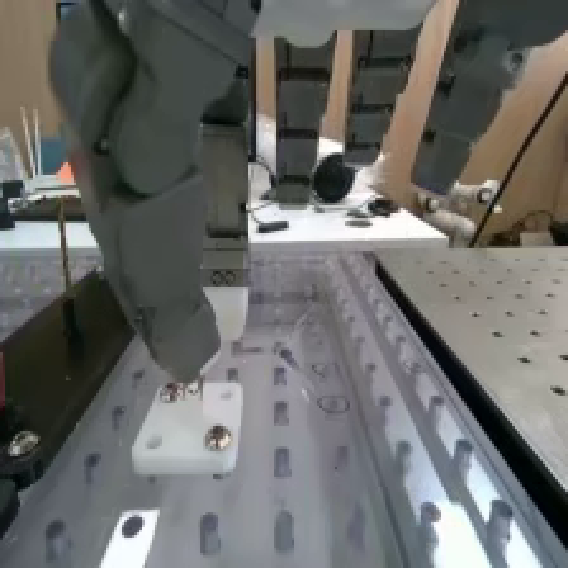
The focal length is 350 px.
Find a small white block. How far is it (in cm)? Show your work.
Position in the image: (171, 439)
Edge pixels: (140, 429), (239, 429)
Size in the image = 239 - 140 = 99 px
Actual size: about 4.0 cm
Depth = focal length * actual size / size in the image = 350 * 4.0 / 99 = 14.1 cm
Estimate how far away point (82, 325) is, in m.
0.213
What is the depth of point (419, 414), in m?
0.158
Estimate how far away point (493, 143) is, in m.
2.571
